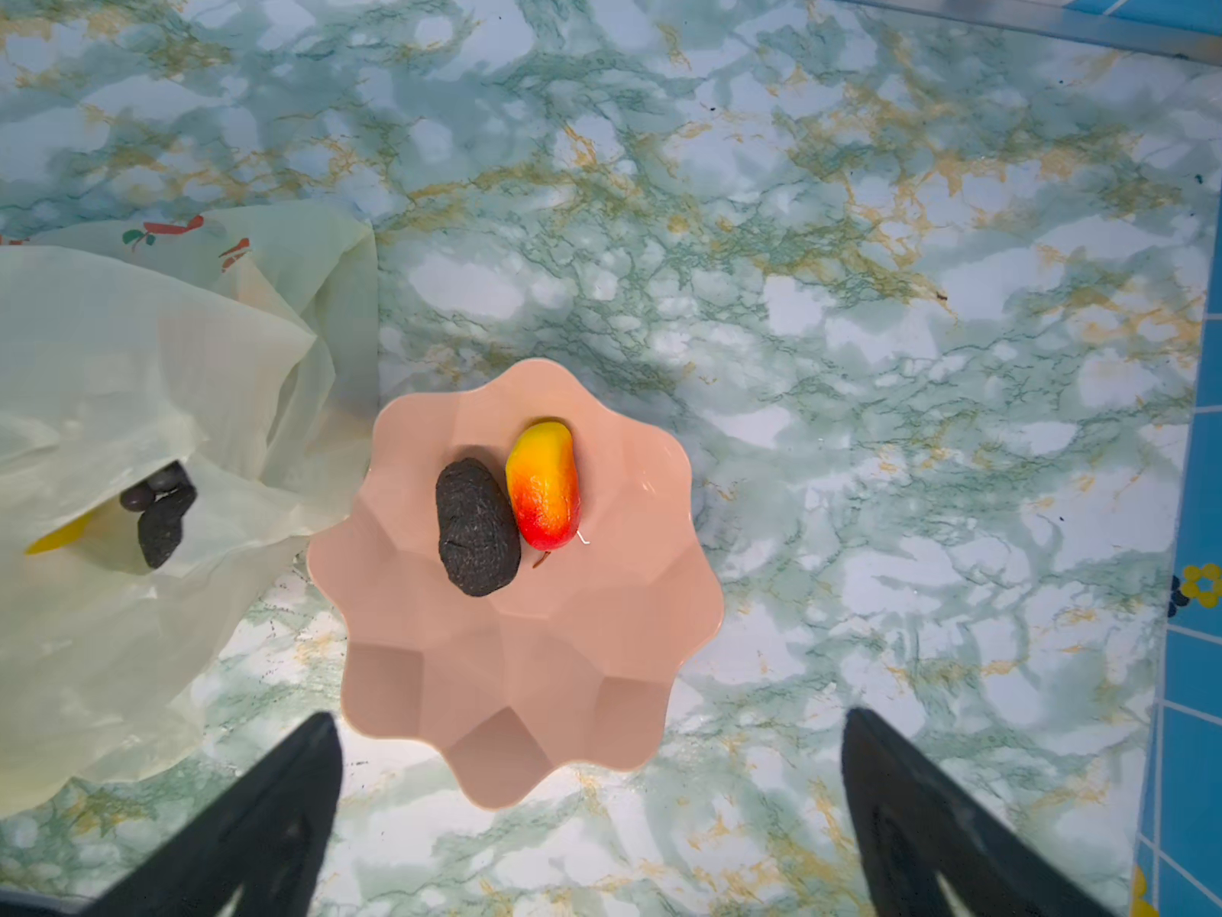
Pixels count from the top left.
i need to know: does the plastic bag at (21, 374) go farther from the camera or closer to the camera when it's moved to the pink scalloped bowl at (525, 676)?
farther

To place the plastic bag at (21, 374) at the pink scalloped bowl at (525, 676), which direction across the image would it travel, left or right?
right

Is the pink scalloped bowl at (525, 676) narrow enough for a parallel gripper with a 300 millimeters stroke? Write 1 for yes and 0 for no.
1

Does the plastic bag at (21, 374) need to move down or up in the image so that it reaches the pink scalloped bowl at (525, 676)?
down

